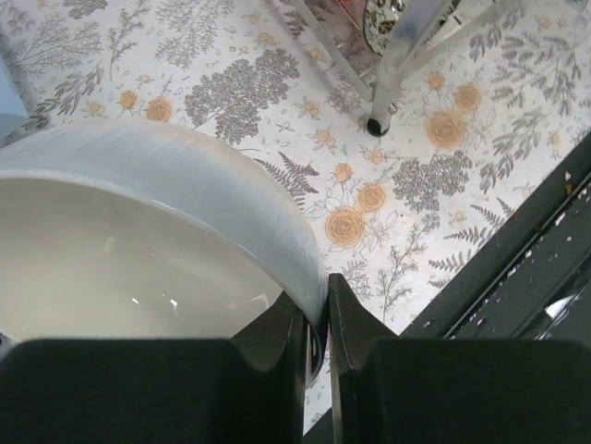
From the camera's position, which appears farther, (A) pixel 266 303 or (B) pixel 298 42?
(B) pixel 298 42

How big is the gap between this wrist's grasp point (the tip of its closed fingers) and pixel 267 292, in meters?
0.029

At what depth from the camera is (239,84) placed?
0.439 meters

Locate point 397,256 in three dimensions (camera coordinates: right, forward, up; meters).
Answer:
(0.103, 0.394, -0.035)

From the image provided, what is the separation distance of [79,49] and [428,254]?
0.449m

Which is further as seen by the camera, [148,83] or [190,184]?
[148,83]

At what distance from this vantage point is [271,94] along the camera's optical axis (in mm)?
433

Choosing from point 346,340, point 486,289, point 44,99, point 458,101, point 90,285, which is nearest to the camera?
point 346,340

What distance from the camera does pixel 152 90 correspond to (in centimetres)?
45.1

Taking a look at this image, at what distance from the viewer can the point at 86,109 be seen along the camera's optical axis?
0.459m

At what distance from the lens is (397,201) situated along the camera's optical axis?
0.401m

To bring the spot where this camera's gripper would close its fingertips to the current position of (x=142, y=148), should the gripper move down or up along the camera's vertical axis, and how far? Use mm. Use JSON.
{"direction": "up", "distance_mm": 38}

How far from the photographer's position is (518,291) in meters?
0.373

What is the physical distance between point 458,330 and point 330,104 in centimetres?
26.6

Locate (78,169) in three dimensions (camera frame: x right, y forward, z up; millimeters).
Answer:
(-46, 88, 11)

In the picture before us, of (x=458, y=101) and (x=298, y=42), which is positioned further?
(x=298, y=42)

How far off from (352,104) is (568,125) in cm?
22.5

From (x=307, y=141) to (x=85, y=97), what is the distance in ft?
0.839

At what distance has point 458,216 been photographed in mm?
391

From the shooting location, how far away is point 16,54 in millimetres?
479

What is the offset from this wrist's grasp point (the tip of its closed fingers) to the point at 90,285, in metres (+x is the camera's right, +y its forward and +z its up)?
(-0.093, 0.018, -0.005)

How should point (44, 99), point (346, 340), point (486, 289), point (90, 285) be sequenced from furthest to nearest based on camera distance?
point (44, 99) → point (486, 289) → point (90, 285) → point (346, 340)

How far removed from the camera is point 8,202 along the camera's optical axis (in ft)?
0.424

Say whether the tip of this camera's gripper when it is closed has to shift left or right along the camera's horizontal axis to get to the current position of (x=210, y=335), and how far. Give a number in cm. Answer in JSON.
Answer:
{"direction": "left", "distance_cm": 4.7}

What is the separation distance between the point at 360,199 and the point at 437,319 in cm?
14.3

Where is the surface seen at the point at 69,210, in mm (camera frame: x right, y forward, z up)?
(-83, 153, 4)
